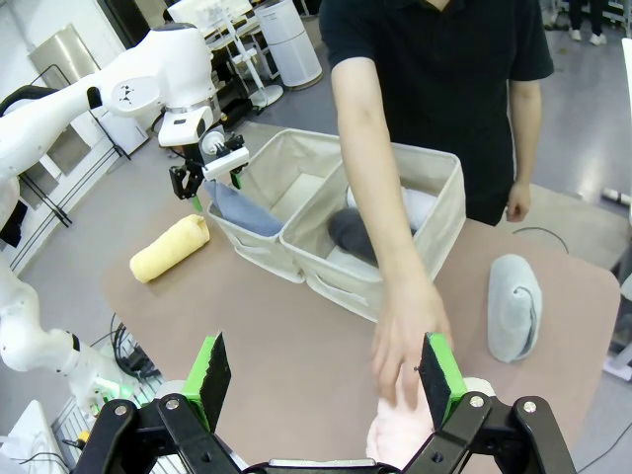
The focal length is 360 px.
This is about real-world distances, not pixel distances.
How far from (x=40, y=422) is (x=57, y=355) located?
1.229 feet

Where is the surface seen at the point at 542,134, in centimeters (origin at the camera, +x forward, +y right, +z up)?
(189.4, 144.1, 70.6)

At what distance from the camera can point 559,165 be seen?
171.8cm

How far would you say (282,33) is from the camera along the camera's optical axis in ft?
9.041

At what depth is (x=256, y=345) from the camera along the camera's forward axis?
2.130 feet

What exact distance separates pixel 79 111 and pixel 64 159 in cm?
387.9

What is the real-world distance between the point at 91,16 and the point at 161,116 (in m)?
1.577

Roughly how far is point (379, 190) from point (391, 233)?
6.2cm

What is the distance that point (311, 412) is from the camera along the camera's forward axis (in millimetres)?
537

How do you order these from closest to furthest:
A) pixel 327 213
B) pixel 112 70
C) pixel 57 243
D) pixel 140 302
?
pixel 112 70 < pixel 327 213 < pixel 140 302 < pixel 57 243

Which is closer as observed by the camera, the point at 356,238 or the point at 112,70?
the point at 112,70

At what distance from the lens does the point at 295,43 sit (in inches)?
112.63

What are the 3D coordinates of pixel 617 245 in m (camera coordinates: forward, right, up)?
(1.328, 1.491, 0.002)

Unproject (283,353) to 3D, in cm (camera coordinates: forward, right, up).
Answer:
(62.1, -5.7, -19.1)

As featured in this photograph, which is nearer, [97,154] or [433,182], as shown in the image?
[433,182]

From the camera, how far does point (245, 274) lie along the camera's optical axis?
2.518ft

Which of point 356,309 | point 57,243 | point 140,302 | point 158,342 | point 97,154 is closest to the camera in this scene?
point 356,309

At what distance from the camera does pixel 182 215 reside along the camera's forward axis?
3.239ft

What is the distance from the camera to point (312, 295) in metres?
0.676

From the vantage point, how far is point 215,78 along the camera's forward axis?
2.879 metres

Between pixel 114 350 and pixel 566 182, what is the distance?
2216 mm

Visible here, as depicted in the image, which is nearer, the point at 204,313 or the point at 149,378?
the point at 204,313

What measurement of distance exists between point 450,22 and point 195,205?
0.762 m
